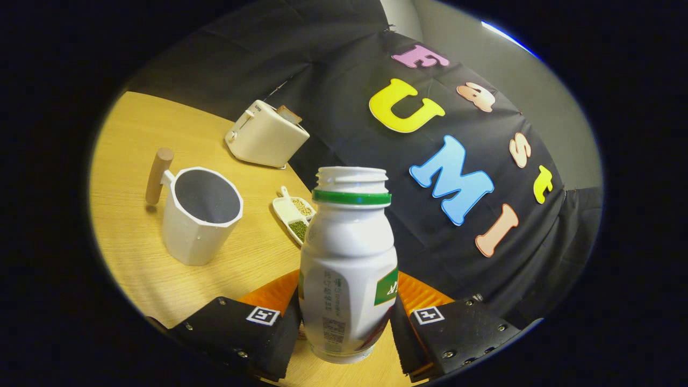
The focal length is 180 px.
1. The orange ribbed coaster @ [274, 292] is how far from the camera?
Close to 9.3 centimeters.
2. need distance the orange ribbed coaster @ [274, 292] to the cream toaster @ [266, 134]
Approximately 38.2 centimeters.
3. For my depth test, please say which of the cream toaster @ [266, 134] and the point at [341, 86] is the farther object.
That would be the point at [341, 86].
